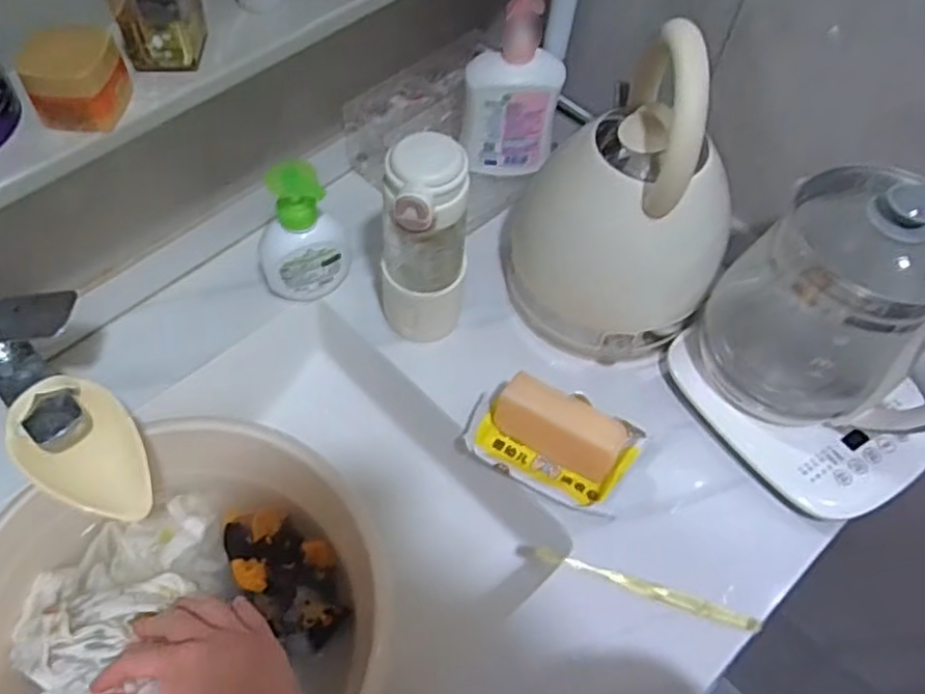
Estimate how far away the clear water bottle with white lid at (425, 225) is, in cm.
61.6
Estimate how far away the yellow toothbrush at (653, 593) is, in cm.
56.7
